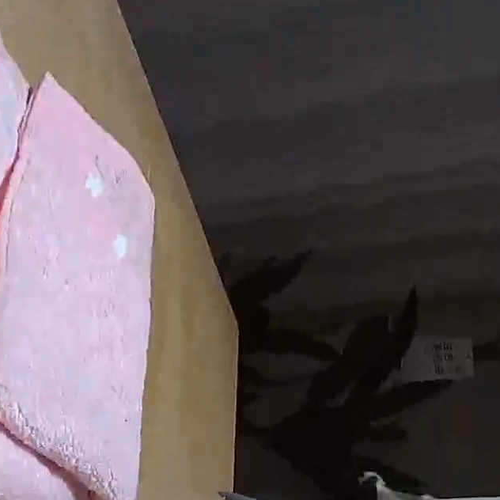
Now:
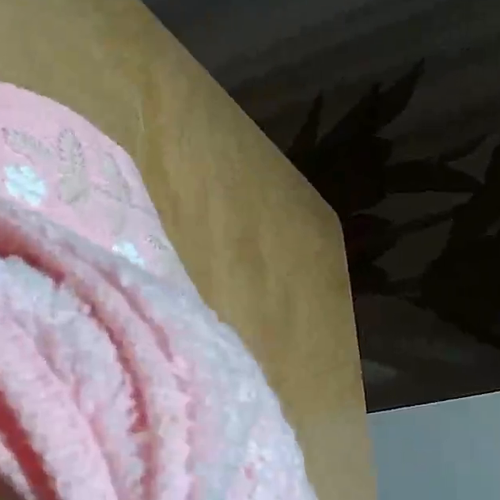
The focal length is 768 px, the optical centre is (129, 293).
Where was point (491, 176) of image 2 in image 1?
[349, 352]
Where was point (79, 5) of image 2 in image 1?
[132, 100]
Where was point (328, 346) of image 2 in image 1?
[219, 409]
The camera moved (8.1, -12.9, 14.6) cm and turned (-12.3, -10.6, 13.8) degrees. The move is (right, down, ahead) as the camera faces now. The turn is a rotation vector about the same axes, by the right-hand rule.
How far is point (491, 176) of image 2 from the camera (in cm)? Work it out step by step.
Same point in image 1: (349, 352)
Lens distortion: too large to triangulate
Depth ≈ 109.8 cm
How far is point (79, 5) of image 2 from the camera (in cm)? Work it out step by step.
Same point in image 1: (132, 100)
Lens distortion: small
Without the rotation = (132, 100) rotated by (12.3, 10.6, -13.8) degrees = (209, -103)
Shift in x = 209 − 79 = 130 px
Pixels from centre = 209 − 129 = 80 px
Depth = (focal length × move right − pixels from centre × move ahead) ÷ shift = (768 × 8.1 − 80 × 14.6) ÷ 130 = (6220.8 − 1168) ÷ 130 = 5052.8 ÷ 130 = 38.9 cm
